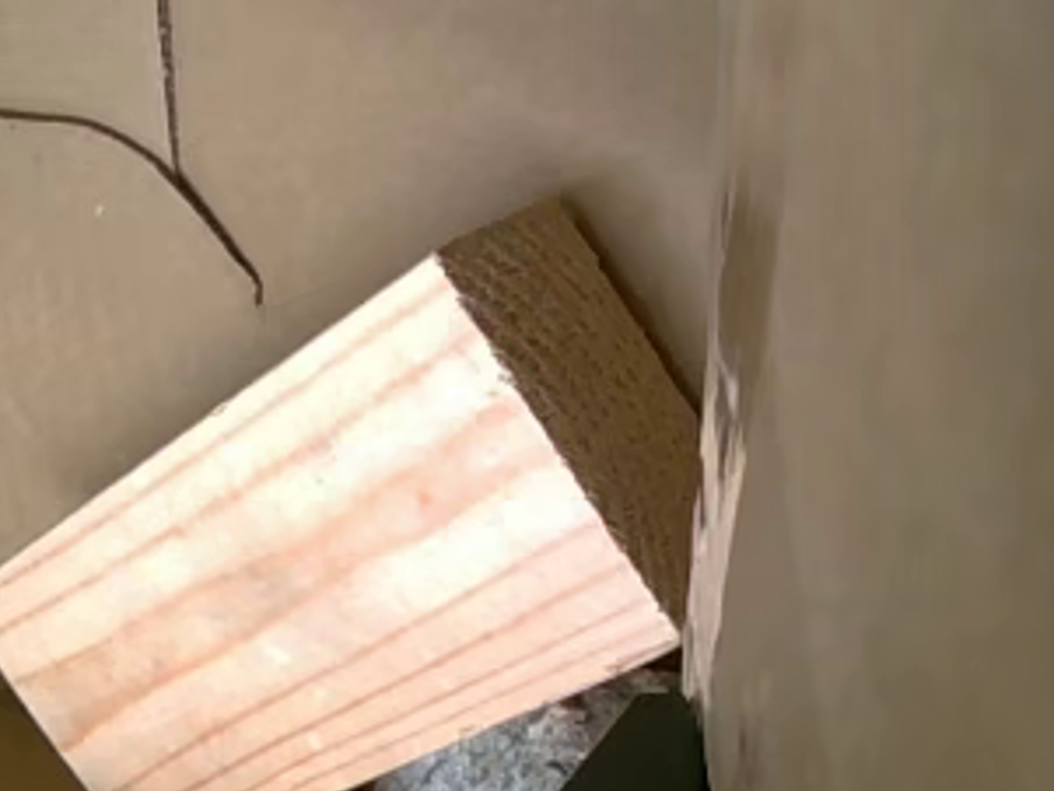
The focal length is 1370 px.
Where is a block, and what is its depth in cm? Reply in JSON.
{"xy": [425, 533], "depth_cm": 18.0}
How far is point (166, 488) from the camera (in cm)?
19.5
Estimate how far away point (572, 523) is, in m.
0.17
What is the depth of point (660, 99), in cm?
18.9
